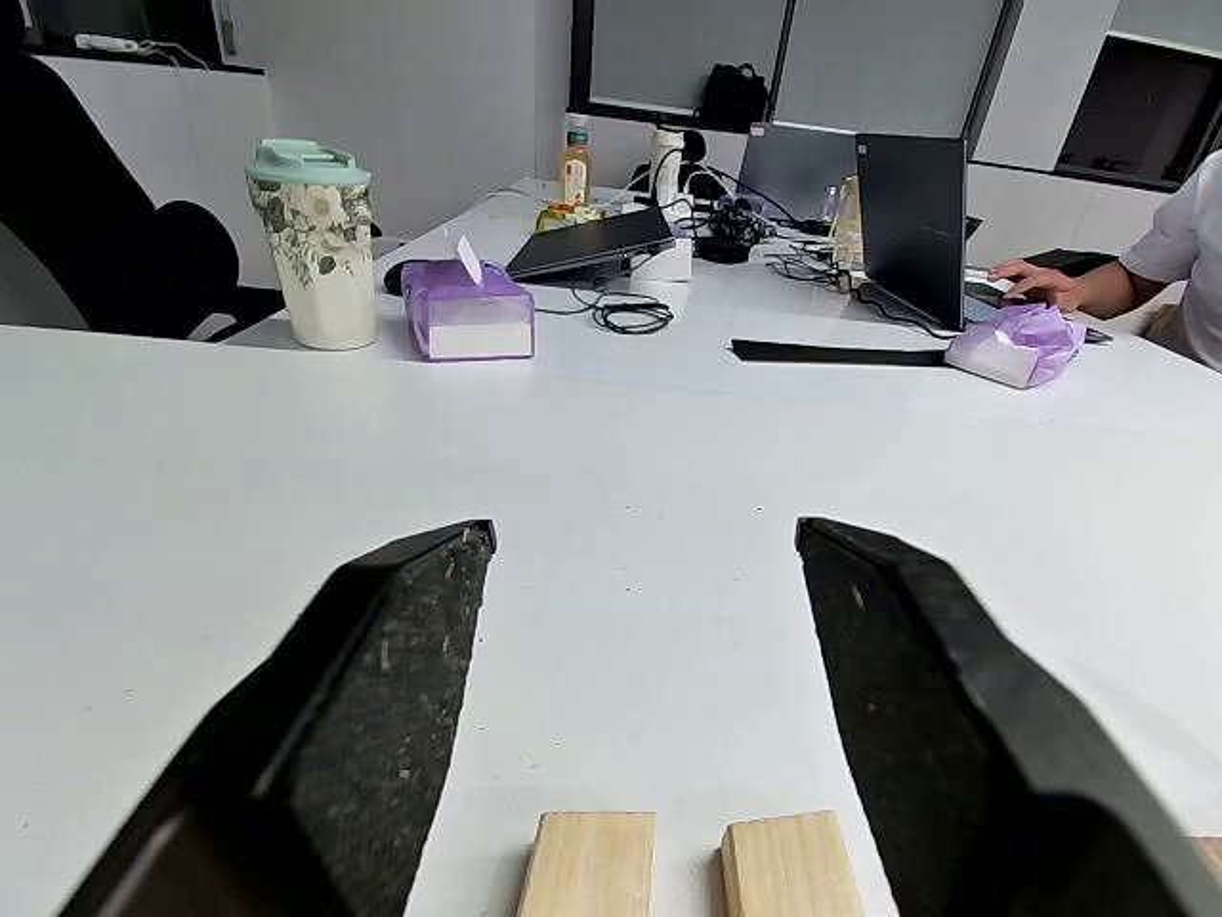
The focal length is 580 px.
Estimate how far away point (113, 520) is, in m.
0.290
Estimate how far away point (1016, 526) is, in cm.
38.9
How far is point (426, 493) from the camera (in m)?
0.342
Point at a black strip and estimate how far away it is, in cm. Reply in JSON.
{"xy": [753, 352], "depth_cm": 63.1}
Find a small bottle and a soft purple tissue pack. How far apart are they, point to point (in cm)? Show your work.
Small bottle: pixel (579, 167), depth ≈ 114.1 cm
Soft purple tissue pack: pixel (464, 319), depth ≈ 50.3 cm
Offset in the image plane ≈ 49.6 cm
Depth offset = 114.1 − 50.3 = 63.8 cm
Distance = √(offset in the image plane² + depth offset²) = √(49.6² + 63.8²) = 80.8 cm
